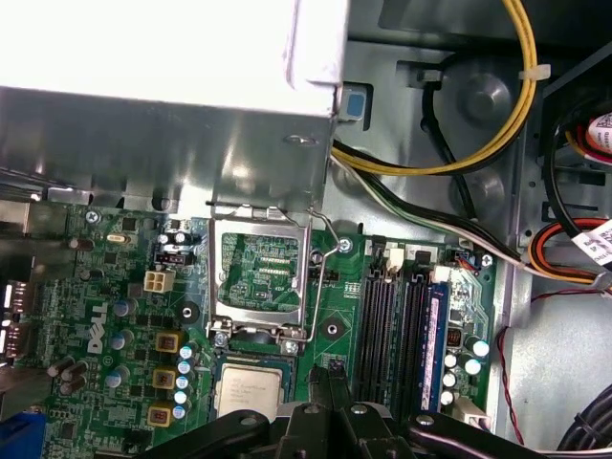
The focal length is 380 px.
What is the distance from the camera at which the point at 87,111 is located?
0.065m

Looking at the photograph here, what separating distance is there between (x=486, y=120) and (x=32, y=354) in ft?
0.896

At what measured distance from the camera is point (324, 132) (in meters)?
0.063

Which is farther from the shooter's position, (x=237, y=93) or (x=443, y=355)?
(x=443, y=355)

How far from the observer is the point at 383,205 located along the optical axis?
0.189 metres

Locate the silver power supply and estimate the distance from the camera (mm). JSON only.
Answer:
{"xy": [163, 57], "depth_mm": 56}

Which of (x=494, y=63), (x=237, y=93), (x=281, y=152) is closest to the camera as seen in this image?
(x=237, y=93)

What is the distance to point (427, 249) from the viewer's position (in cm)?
19.3

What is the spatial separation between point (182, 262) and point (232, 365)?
0.058 metres

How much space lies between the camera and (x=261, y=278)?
0.643 feet

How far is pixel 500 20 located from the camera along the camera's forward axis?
0.178 m

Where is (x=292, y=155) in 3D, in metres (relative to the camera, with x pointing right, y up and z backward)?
(-0.003, 0.017, -0.081)

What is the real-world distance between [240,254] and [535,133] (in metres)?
0.170

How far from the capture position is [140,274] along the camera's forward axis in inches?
7.76

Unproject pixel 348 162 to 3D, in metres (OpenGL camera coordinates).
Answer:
(0.020, 0.034, -0.180)

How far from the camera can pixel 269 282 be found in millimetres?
196

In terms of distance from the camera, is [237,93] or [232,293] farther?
[232,293]

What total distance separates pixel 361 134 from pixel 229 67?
16.2 cm
